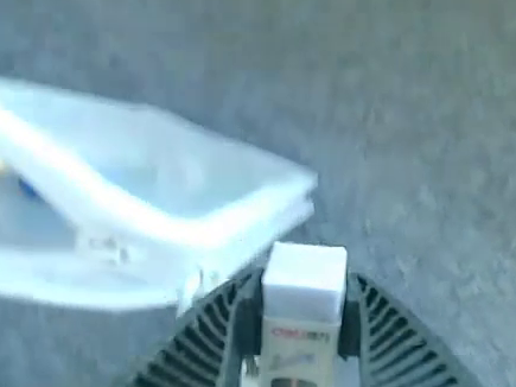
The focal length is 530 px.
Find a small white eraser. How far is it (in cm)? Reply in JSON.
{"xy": [300, 342], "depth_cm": 12.0}
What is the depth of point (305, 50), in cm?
38.5
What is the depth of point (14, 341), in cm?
29.7
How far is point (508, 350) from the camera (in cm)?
29.1
